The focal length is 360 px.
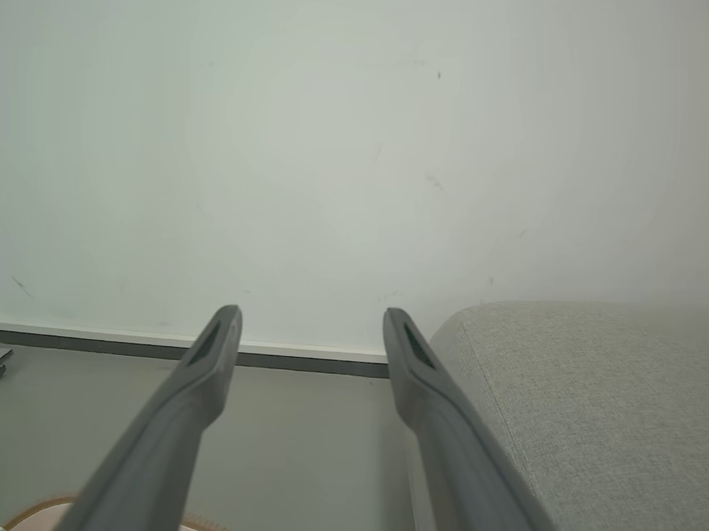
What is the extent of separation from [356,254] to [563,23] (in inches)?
17.43

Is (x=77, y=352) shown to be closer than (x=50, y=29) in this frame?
No

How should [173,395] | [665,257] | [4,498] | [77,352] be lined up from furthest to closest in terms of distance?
[77,352] → [665,257] → [4,498] → [173,395]

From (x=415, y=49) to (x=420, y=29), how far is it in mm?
26

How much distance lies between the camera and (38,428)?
0.590 metres

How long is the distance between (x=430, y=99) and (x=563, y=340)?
0.395 m

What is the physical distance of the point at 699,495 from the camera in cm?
21.5

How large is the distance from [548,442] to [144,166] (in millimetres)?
699

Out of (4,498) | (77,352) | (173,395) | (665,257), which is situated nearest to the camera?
(173,395)

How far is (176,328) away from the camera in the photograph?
2.495ft

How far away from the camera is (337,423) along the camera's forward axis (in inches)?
26.37

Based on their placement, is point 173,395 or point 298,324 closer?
point 173,395

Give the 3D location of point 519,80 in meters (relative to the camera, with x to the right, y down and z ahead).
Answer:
(0.236, -0.266, 0.562)

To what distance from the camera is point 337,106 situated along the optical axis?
582 mm

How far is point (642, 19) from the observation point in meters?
0.526

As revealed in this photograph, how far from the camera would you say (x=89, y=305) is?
2.445 ft

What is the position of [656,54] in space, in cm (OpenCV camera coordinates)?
(41.9, -29.3, 54.2)

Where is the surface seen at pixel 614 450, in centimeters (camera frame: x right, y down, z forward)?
(18.0, 12.8, 25.3)

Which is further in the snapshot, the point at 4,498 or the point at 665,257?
the point at 665,257

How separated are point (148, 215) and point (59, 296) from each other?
32.6cm

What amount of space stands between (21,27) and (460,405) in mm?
838

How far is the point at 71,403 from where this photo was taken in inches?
25.61

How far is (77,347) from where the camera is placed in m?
0.783
